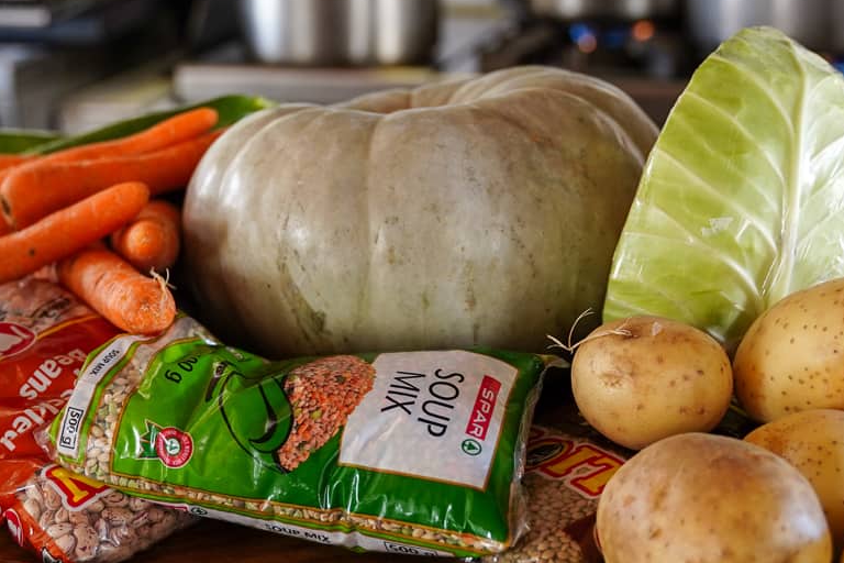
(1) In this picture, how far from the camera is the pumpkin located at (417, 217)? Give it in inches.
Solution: 40.8 inches
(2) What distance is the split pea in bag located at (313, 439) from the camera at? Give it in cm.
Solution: 94.3 centimetres
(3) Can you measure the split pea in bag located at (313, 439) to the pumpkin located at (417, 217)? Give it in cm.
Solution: 14.0 centimetres
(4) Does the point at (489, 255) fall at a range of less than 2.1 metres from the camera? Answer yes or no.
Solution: yes
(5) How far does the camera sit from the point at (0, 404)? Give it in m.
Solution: 1.017 metres
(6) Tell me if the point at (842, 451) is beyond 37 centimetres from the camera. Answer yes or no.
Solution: yes
